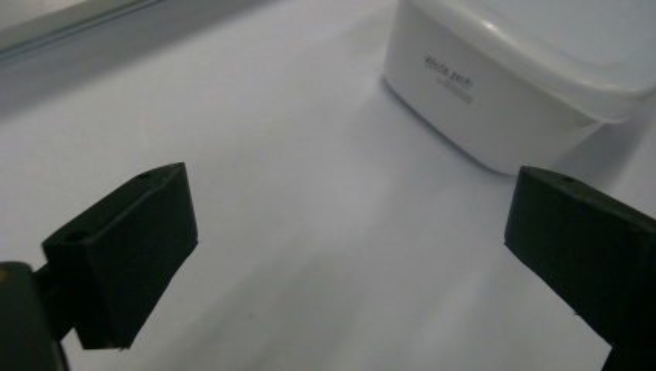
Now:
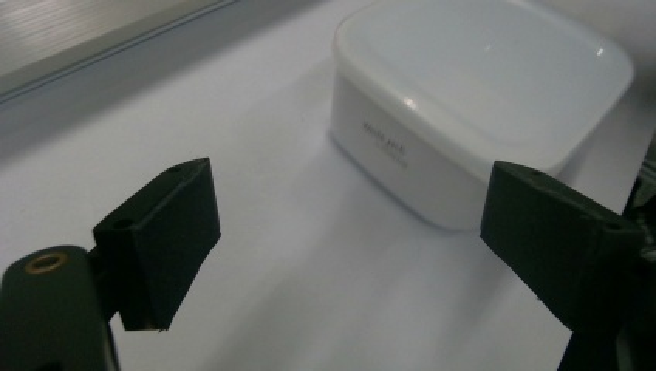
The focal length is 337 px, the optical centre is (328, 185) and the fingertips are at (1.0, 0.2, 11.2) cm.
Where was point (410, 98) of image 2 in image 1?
[489, 20]
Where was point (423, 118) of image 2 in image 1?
[502, 39]
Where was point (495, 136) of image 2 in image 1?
[582, 58]
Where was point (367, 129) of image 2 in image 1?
[429, 64]
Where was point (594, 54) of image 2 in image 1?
out of view
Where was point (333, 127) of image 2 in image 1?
[387, 71]
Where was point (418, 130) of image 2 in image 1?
[494, 53]
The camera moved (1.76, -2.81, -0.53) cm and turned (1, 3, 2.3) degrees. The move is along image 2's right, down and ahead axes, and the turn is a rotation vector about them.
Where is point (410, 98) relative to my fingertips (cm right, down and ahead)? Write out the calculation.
Same point in image 1: (489, 20)
Lens distortion: small
With the camera's turn undone = (489, 20) rotated by (-1, -3, -2.3) degrees = (460, 25)
Parallax in y = 25 - 98 = -73 px
Pixels from centre = 25 - 185 = -160 px
Depth = (focal length * move down - pixels from centre * move ahead) / parallax = (337 * (-2.81) - (-160) * (-0.53)) / (-73) = (-946.97 - 84.8) / (-73) = -1031.77 / (-73) = 14.1 cm
Right of the camera = (x - centre x) * depth / focal length = (410 - 328) * 14.1 / 337 = 3.4 cm
Down from the camera = (y - centre y) * depth / focal length = (98 - 185) * 14.1 / 337 = -3.6 cm
Offset = (right, down, depth) - fingertips = (3.4, -3.6, 14.1) - (1.0, 0.2, 11.2) = (2.4, -3.8, 2.9) cm
Would the fingertips close on that exact spot? no
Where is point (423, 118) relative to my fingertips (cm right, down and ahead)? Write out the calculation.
Same point in image 1: (502, 39)
Lens distortion: small
With the camera's turn undone = (502, 39) rotated by (-1, -3, -2.3) degrees = (473, 43)
Parallax in y = 43 - 118 = -75 px
Pixels from centre = 43 - 185 = -142 px
Depth = (focal length * move down - pixels from centre * move ahead) / parallax = (337 * (-2.81) - (-142) * (-0.53)) / (-75) = (-946.97 - 75.26) / (-75) = -1022.23 / (-75) = 13.6 cm
Right of the camera = (x - centre x) * depth / focal length = (423 - 328) * 13.6 / 337 = 3.8 cm
Down from the camera = (y - centre y) * depth / focal length = (118 - 185) * 13.6 / 337 = -2.7 cm
Offset = (right, down, depth) - fingertips = (3.8, -2.7, 13.6) - (1.0, 0.2, 11.2) = (2.8, -2.9, 2.4) cm
Would the fingertips close on that exact spot? no
